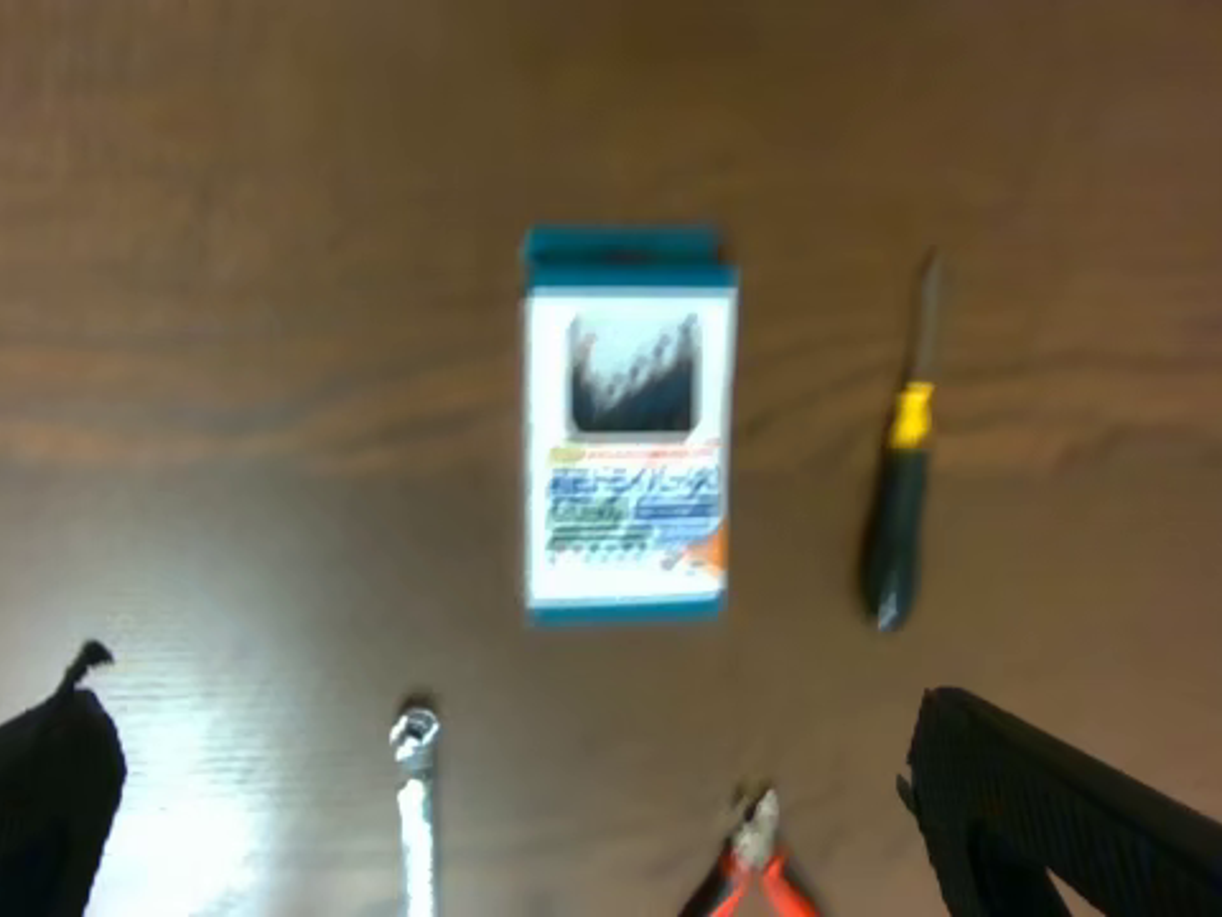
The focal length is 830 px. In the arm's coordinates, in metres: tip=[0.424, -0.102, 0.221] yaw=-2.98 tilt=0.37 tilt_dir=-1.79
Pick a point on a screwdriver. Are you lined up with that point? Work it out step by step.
Screwdriver: pixel (902, 480)
Going straight down, the gripper lands at: (423, 495)
Offset right in the image ≈ 0.192 m
Offset up in the image ≈ 0.006 m
Image right, in the arm's axes = (cos(yaw), sin(yaw)) = (cos(-2.98), sin(-2.98)) = (-0.987, -0.161)
Image up, in the arm's axes = (-sin(yaw), cos(yaw)) = (0.161, -0.987)
Move = offset right * image right + offset up * image up = 0.192 * (-0.987, -0.161) + 0.006 * (0.161, -0.987) = (-0.189, -0.037) m
Goal = tip + move = (0.424, -0.102) + (-0.189, -0.037) = (0.235, -0.139) m
Distance to move = sqrt((-0.189)^2 + (-0.037)^2) = 0.193 m
Lined up (within 0.02 m)? 0.193 >= 0.02, so no
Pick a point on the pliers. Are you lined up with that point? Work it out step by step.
Pliers: pixel (749, 864)
Going straight down, the gripper lands at: (423, 495)
Offset right in the image ≈ 0.138 m
Offset up in the image ≈ -0.160 m
Image right, in the arm's axes = (cos(yaw), sin(yaw)) = (cos(-2.98), sin(-2.98)) = (-0.987, -0.161)
Image up, in the arm's axes = (-sin(yaw), cos(yaw)) = (0.161, -0.987)
Move = offset right * image right + offset up * image up = 0.138 * (-0.987, -0.161) + (-0.160) * (0.161, -0.987) = (-0.162, 0.136) m
Goal = tip + move = (0.424, -0.102) + (-0.162, 0.136) = (0.262, 0.034) m
Distance to move = sqrt((-0.162)^2 + 0.136^2) = 0.212 m
Lined up (within 0.02 m)? 0.212 >= 0.02, so no
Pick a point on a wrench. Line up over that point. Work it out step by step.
Wrench: pixel (416, 729)
Going straight down, the gripper lands at: (423, 495)
Offset right in the image ≈ -0.003 m
Offset up in the image ≈ -0.096 m
Image right, in the arm's axes = (cos(yaw), sin(yaw)) = (cos(-2.98), sin(-2.98)) = (-0.987, -0.161)
Image up, in the arm's axes = (-sin(yaw), cos(yaw)) = (0.161, -0.987)
Move = offset right * image right + offset up * image up = -0.003 * (-0.987, -0.161) + (-0.096) * (0.161, -0.987) = (-0.012, 0.095) m
Goal = tip + move = (0.424, -0.102) + (-0.012, 0.095) = (0.412, -0.007) m
Distance to move = sqrt((-0.012)^2 + 0.095^2) = 0.096 m
Lined up before the move (within 0.02 m)? 0.096 >= 0.02, so no
